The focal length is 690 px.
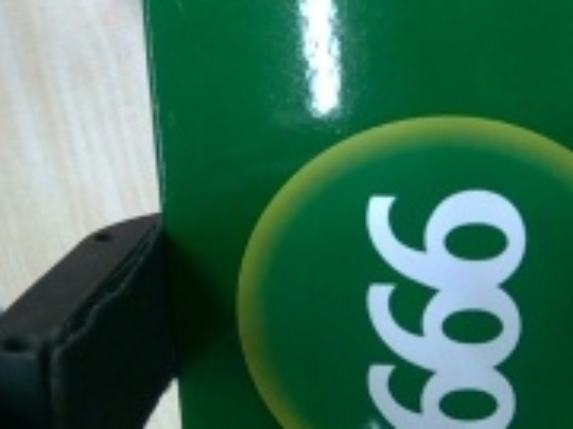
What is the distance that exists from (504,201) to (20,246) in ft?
0.889

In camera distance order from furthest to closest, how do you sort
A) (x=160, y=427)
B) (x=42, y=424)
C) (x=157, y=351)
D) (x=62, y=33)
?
(x=160, y=427), (x=62, y=33), (x=157, y=351), (x=42, y=424)

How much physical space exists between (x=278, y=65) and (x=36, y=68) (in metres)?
0.236

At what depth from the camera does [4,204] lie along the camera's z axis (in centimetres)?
30.9

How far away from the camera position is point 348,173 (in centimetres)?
8.4

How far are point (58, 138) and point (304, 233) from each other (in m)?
0.235

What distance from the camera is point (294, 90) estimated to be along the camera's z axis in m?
0.083

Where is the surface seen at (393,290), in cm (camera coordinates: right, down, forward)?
(1.4, 1.0, 8.7)

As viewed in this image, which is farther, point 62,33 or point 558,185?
point 62,33

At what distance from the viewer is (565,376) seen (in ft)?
0.279

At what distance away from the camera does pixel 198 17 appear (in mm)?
83

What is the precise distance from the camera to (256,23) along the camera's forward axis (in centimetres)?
8.1

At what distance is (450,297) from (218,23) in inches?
1.71

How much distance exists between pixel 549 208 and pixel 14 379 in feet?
0.197

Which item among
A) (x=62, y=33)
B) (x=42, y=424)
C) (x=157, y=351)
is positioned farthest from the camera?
(x=62, y=33)

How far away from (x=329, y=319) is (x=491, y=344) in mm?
21

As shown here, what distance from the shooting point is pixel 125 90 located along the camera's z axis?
0.959 ft

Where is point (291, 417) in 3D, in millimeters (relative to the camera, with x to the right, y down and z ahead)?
(1, 28, 95)

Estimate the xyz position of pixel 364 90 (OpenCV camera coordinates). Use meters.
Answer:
(0.009, -0.015, 0.081)

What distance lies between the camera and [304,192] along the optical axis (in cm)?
8.6

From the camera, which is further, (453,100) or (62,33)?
(62,33)

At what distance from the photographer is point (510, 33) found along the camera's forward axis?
76 mm

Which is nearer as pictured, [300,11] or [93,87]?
[300,11]
